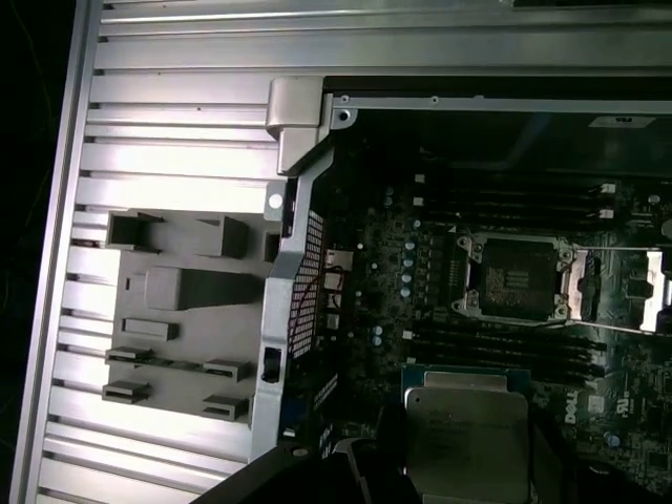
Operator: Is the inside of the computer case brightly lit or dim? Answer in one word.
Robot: Dim
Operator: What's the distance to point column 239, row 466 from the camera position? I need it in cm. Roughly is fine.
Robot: 38 centimetres
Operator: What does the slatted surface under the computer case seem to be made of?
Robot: Bare metal, likely aluminium
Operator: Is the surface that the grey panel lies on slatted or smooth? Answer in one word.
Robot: Slatted
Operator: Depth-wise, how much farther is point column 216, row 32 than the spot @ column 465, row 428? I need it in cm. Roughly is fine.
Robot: 30 centimetres
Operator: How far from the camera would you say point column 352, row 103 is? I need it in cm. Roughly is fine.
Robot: 23 centimetres
